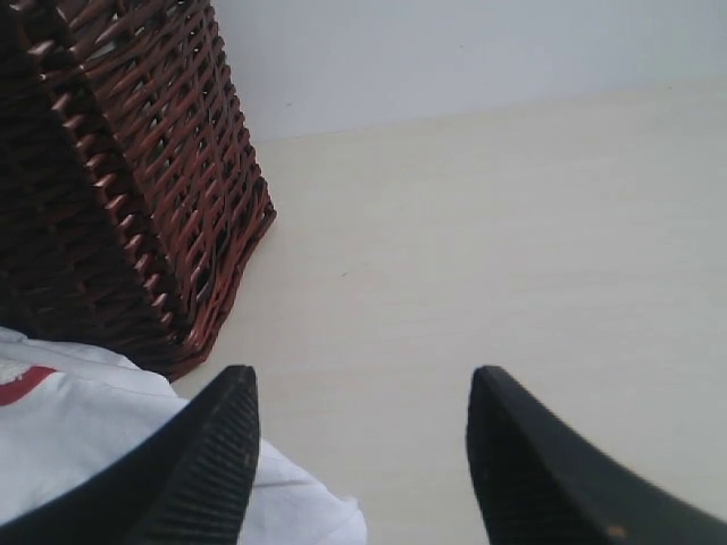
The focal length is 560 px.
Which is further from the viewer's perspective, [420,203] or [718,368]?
[420,203]

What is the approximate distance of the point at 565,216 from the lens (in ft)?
1.557

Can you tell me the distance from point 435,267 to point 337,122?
0.325 m

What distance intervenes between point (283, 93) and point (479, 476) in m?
0.633

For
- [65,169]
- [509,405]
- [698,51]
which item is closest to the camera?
[509,405]

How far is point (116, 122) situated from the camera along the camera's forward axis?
30.0 cm

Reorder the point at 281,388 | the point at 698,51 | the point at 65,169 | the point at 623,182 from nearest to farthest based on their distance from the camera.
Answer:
1. the point at 65,169
2. the point at 281,388
3. the point at 623,182
4. the point at 698,51

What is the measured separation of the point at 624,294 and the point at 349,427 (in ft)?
0.688

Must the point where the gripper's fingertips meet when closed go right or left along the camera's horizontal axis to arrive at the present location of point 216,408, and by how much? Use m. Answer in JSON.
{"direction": "left", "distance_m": 0.026}

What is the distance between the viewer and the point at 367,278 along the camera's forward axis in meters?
0.447

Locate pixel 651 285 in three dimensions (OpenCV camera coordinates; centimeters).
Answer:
(20.1, 2.4, 39.2)

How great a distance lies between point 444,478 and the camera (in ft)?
0.971

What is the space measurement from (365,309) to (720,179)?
0.331 metres

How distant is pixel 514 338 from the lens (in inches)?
14.53

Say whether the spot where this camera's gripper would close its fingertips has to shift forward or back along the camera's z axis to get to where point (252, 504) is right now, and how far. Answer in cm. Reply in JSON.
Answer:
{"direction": "forward", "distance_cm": 18.0}

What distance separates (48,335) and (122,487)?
0.330 m

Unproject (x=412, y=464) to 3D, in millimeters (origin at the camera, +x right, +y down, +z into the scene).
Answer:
(28, 116, 305)

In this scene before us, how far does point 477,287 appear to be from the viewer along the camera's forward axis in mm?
417

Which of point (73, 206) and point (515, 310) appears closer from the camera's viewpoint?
point (73, 206)

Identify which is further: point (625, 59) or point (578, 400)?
point (625, 59)

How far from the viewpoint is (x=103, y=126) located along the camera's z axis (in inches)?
11.57

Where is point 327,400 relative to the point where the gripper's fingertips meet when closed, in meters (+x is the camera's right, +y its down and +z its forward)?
(-0.023, 0.060, 0.230)

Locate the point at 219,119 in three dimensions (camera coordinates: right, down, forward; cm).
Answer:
(-11.3, -10.5, 44.9)

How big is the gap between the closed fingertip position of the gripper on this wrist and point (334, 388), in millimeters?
243

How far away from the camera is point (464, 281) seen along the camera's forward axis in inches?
16.75

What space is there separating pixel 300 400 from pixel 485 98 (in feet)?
1.532

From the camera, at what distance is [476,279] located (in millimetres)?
424
